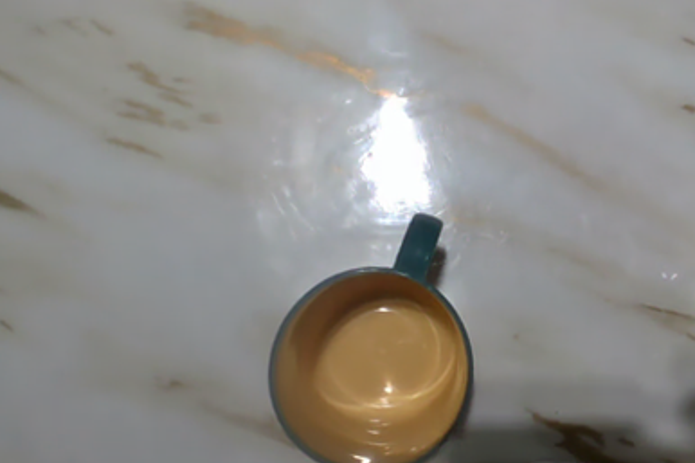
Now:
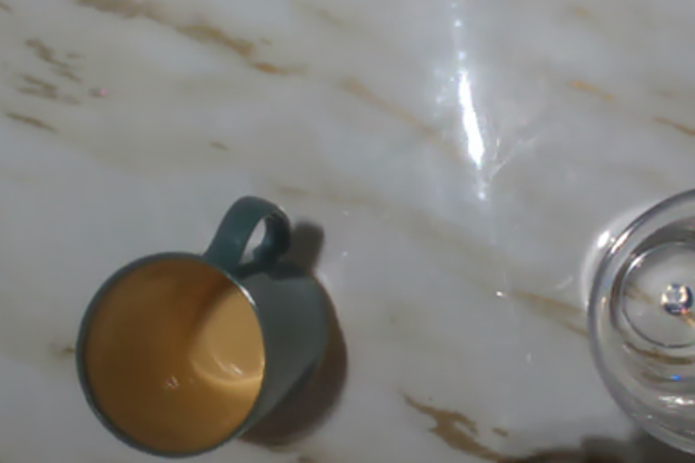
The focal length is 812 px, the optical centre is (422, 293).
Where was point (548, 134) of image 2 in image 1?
[663, 154]
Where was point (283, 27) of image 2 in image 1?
[402, 54]
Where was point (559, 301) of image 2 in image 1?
[679, 312]
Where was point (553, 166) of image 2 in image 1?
[669, 184]
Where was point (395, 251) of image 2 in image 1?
[518, 269]
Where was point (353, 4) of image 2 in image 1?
[472, 32]
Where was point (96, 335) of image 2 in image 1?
[283, 354]
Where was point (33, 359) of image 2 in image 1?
[134, 395]
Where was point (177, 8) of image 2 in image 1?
[293, 34]
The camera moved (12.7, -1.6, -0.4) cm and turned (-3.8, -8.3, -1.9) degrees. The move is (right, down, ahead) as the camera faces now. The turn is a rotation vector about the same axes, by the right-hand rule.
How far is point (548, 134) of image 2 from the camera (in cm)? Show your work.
Same point in image 1: (663, 154)
Lens distortion: small
With the camera's turn undone = (663, 154) rotated by (3.8, 8.3, 1.9) degrees = (808, 99)
Disparity in x = 808 - 548 = 260 px
Pixels from centre = 808 - 422 = 386 px
Depth = (focal length · move right - pixels from centre · move ahead) / disparity = (812 · 12.7 - 386 · (-0.4)) / 260 = (10312.4 - (-154.4)) / 260 = 10466.8 / 260 = 40.3 cm
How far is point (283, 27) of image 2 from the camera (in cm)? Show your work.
Same point in image 1: (402, 54)
Lens distortion: small
With the camera's turn undone = (402, 54) rotated by (3.8, 8.3, 1.9) degrees = (530, -7)
Disparity in x = 530 - 283 = 247 px
Pixels from centre = 530 - 422 = 108 px
Depth = (focal length · move right - pixels from centre · move ahead) / disparity = (812 · 12.7 - 108 · (-0.4)) / 247 = (10312.4 - (-43.2)) / 247 = 10355.6 / 247 = 41.9 cm
